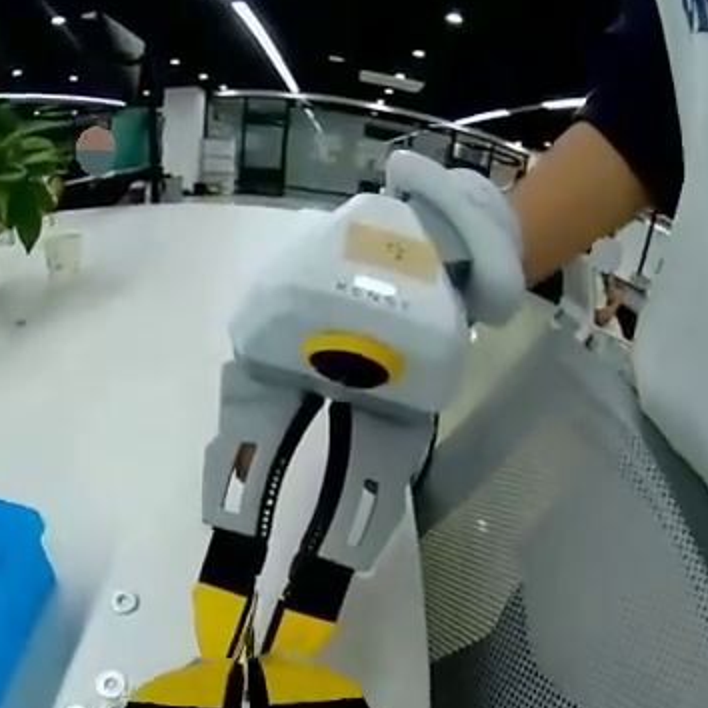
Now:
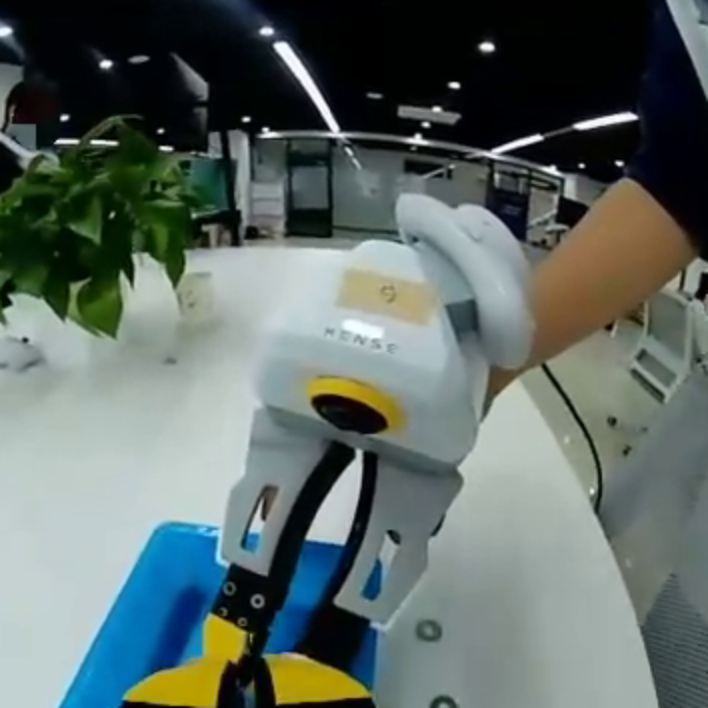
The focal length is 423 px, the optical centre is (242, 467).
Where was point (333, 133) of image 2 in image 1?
[292, 93]
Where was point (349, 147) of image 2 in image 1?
[309, 108]
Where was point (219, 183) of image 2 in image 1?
[142, 141]
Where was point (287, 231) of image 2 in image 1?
[237, 188]
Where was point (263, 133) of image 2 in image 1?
[220, 90]
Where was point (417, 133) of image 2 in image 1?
[379, 98]
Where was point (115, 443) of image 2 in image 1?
out of view
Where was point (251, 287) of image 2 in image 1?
[141, 244]
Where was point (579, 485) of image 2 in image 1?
hidden
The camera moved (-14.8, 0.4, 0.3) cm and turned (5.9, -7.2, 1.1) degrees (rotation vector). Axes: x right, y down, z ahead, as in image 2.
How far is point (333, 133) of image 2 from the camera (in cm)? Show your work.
Match in image 1: (292, 93)
Lens distortion: too large to triangulate
Depth ≈ 455.2 cm
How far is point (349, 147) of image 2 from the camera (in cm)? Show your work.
Match in image 1: (309, 108)
Lens distortion: too large to triangulate
Depth ≈ 463.5 cm
